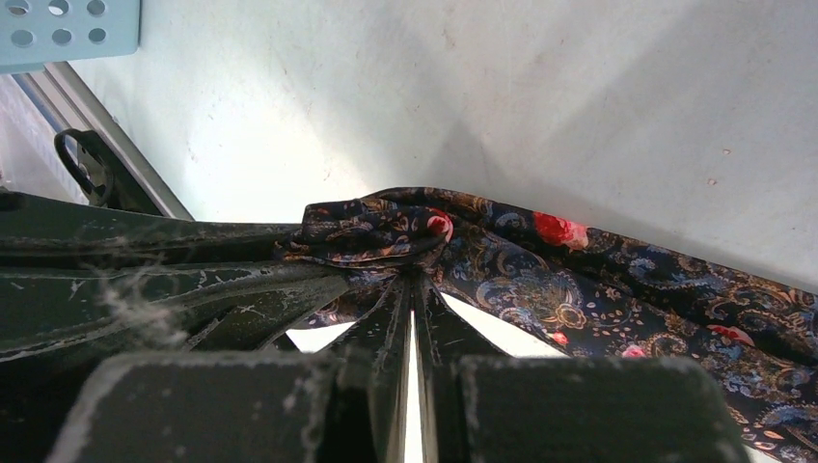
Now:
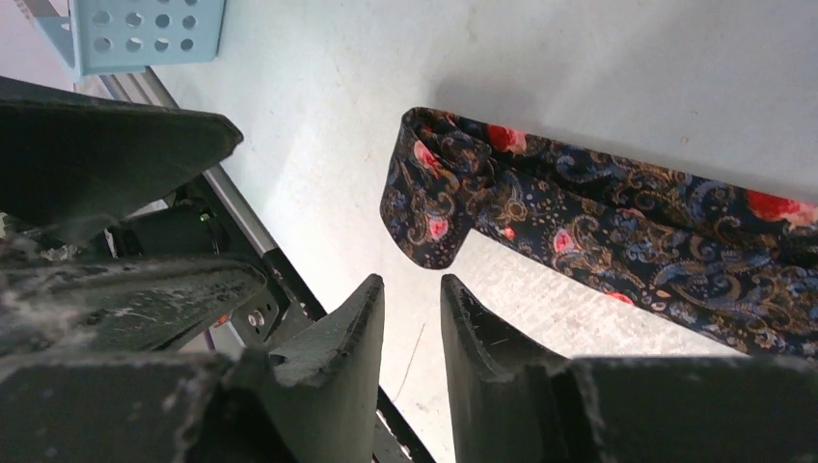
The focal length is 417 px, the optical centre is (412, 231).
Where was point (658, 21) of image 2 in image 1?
[687, 37]
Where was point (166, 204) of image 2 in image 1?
hidden
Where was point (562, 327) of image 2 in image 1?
hidden
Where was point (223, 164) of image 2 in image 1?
[160, 172]
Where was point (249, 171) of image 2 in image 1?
[190, 182]
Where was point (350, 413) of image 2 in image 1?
on the gripper
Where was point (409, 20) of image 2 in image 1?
[370, 17]
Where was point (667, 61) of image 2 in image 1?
[695, 86]
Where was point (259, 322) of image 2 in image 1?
hidden
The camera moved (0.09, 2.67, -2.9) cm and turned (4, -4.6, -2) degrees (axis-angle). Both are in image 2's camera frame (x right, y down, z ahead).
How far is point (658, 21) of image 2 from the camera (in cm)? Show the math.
In image 1: (687, 37)
Lens distortion: small
With the camera's turn undone = (687, 37) rotated by (-4, 4.6, 2) degrees = (735, 72)
Parallax in x = 735 - 658 = 77 px
Pixels from centre = 735 - 412 = 323 px
Depth = (focal length * move right - pixels from centre * move ahead) / parallax = (417 * 0.09 - 323 * (-2.9)) / 77 = (37.53 - (-936.7)) / 77 = 974.23 / 77 = 12.7 cm
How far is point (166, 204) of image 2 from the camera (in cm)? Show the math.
In image 1: hidden, so can't triangulate
Depth by eye ~ 36.9 cm
